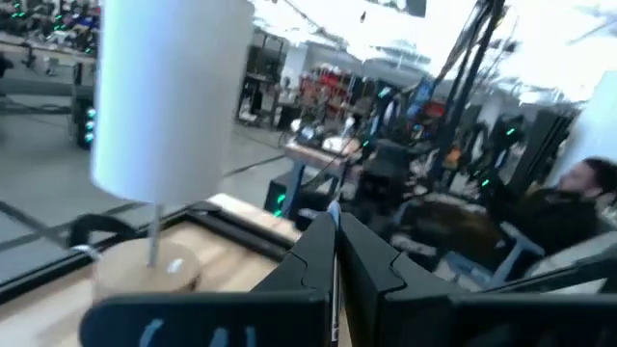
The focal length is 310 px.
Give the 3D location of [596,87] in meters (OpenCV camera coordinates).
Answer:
(3.320, -1.033, 3.592)

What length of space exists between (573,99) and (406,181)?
488.3cm

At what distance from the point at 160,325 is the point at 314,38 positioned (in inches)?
205.75

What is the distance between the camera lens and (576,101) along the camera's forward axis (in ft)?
12.76

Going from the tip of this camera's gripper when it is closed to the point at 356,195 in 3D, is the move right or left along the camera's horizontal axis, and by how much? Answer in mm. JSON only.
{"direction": "right", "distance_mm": 50}

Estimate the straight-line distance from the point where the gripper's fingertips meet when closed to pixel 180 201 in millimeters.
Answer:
312

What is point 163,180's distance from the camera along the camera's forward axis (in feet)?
1.17

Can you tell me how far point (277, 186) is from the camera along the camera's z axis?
207.1 centimetres

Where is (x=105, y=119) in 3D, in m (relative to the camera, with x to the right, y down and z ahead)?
(-0.227, -0.063, 0.343)

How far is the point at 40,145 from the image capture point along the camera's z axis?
110.85 inches

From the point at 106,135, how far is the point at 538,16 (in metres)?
5.06

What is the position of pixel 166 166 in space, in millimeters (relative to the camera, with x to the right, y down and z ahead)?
(-163, -11, 352)

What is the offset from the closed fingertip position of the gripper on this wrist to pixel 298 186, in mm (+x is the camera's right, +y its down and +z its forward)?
(-76, 37, 1599)

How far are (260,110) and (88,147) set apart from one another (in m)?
2.66

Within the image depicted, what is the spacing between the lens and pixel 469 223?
1766mm

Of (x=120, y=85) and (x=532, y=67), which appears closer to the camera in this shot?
(x=120, y=85)

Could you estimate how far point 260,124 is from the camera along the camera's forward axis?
5234 millimetres

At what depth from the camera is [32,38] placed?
7.885 ft

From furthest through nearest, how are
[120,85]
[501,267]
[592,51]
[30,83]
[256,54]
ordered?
[256,54] → [592,51] → [30,83] → [501,267] → [120,85]

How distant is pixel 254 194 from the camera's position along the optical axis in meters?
3.12

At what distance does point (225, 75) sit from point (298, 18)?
4989 mm

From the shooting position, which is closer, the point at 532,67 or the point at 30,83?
the point at 30,83

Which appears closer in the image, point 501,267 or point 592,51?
point 501,267

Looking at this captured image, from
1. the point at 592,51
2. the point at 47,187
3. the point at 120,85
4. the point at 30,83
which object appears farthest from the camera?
the point at 592,51

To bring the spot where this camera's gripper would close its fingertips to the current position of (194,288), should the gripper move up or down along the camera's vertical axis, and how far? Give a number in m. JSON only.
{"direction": "down", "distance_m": 0.150}

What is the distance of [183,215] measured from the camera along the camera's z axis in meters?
0.65

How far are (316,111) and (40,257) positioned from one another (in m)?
3.93
